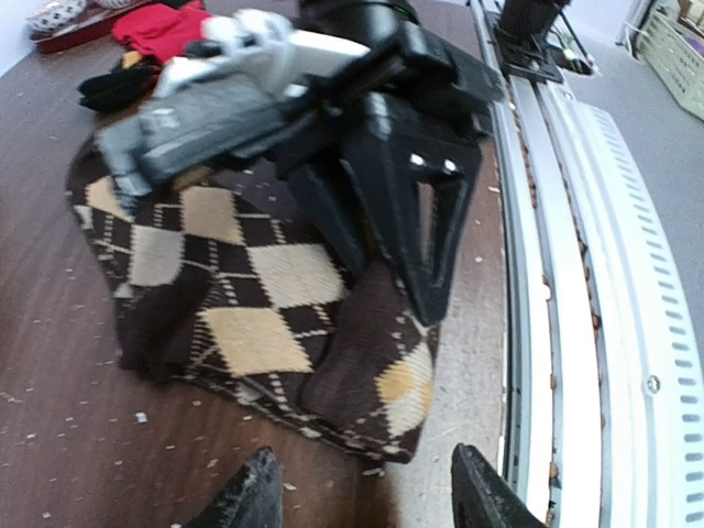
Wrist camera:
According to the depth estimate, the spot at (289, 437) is 5 inches from the camera.
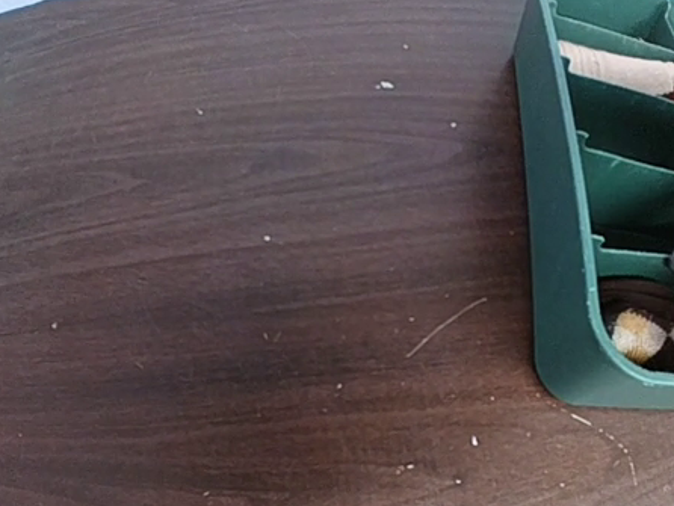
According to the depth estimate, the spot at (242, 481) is 9 inches from the camera.
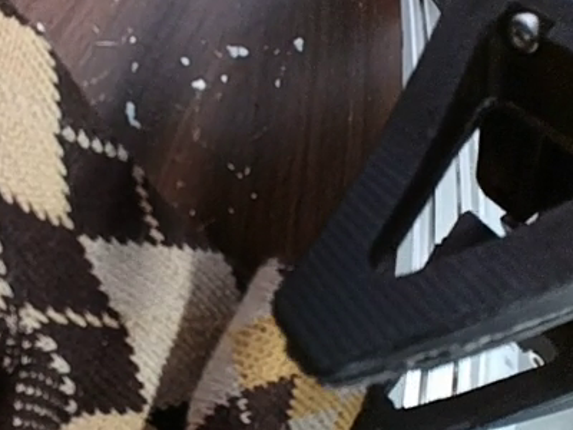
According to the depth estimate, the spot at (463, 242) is 5 inches from the camera.
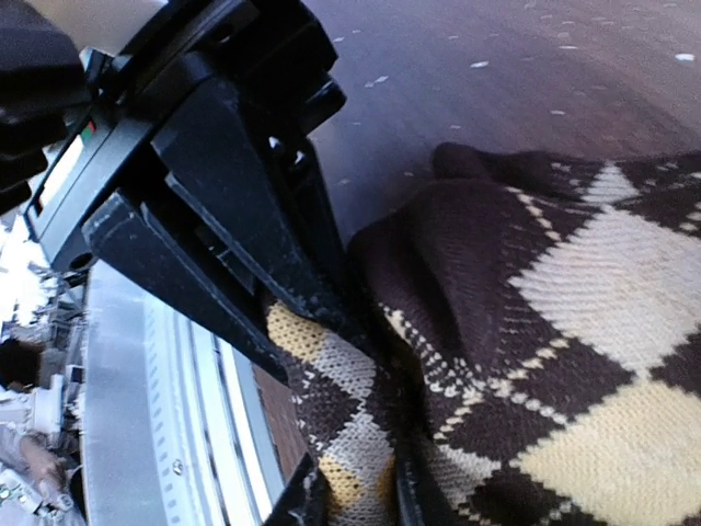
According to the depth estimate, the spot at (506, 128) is 4 inches from the camera.
